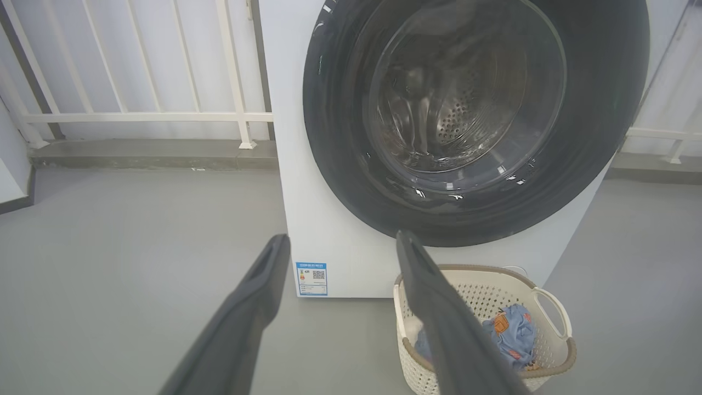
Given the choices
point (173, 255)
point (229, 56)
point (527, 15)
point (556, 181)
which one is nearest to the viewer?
point (527, 15)

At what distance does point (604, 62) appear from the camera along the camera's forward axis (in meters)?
0.351

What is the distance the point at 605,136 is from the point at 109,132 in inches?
80.13

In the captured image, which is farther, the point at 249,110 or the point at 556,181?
the point at 249,110

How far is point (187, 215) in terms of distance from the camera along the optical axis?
99.0 centimetres

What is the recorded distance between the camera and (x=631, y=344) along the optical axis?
0.585 metres

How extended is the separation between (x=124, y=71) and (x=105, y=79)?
11.2 centimetres

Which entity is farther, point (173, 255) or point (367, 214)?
point (173, 255)

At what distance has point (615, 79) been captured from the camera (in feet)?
1.172

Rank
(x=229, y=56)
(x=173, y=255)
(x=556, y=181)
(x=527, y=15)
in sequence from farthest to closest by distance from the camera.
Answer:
1. (x=229, y=56)
2. (x=173, y=255)
3. (x=556, y=181)
4. (x=527, y=15)

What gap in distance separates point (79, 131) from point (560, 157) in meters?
2.147

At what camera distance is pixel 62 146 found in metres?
1.402

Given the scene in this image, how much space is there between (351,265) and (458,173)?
0.961ft

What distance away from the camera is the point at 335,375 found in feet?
1.726

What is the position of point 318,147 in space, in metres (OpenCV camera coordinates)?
(-0.052, -0.102, 0.424)

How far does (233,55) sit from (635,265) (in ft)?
5.538

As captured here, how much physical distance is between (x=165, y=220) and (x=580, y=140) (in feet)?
3.870

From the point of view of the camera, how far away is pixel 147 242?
861 mm

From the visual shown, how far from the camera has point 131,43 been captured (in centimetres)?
113.8

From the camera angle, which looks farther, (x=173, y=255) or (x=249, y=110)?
(x=249, y=110)

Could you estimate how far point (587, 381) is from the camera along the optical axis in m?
0.521

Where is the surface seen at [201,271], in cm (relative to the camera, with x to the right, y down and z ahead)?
(-42.3, 16.7, 75.5)

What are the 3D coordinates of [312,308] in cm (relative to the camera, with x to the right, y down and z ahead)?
(-9.5, 23.2, 65.7)
